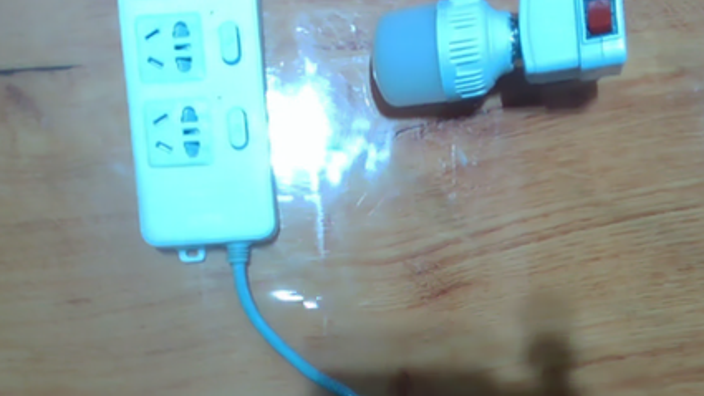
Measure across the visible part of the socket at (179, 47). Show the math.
True size ≈ 3.2 cm
Edges: (140, 50), (203, 46)
Apparent size = √((203 − 140)² + (50 − 46)²) = 63 px
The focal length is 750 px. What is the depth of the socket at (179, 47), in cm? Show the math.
Distance from the camera = focal length × true size / apparent size = 750 × 3.2 / 63 = 38.1 cm
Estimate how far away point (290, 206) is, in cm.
42.2
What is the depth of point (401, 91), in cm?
38.3
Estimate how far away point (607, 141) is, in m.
0.42
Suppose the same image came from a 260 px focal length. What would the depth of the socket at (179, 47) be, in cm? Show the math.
Distance from the camera = focal length × true size / apparent size = 260 × 3.2 / 63 = 13.2 cm
